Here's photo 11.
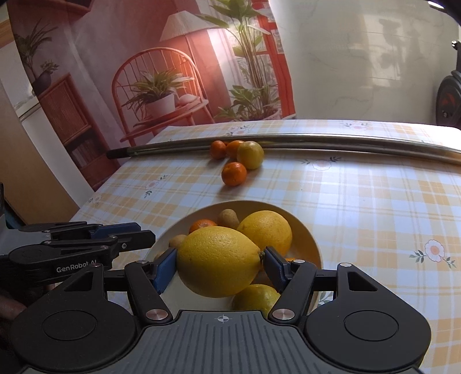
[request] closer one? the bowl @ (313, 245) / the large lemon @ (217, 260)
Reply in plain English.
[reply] The large lemon, it seems.
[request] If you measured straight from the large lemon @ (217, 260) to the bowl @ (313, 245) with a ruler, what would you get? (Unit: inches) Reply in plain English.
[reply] Roughly 4.6 inches.
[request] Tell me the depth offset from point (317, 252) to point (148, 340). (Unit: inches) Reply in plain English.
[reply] Roughly -5.4 inches.
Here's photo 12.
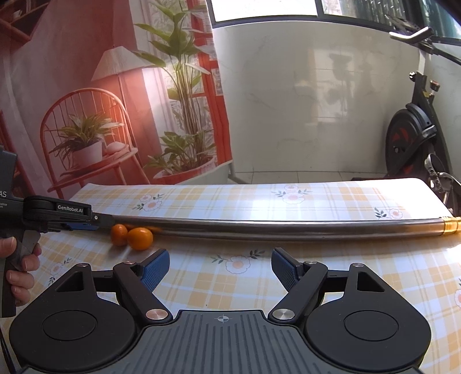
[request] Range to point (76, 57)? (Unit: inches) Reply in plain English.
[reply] About 22.5 inches.
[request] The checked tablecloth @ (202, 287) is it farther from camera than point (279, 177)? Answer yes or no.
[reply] No
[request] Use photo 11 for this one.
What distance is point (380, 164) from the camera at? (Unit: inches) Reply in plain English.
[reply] Roughly 10.6 inches from the viewpoint.
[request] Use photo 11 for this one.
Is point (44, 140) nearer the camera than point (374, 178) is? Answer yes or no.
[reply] No
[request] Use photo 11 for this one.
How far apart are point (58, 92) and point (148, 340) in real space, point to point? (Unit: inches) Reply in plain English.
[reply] Looks like 43.2 inches.
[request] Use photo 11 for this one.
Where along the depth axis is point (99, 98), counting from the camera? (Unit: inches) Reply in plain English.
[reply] Depth: 31.0 inches.
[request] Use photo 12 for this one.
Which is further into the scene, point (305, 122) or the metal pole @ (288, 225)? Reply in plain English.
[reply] Point (305, 122) lies farther out.
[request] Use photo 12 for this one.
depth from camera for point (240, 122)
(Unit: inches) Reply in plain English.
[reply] Around 49.9 inches.
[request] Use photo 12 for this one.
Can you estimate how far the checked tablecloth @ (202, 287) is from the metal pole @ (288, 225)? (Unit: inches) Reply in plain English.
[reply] Approximately 5.3 inches.
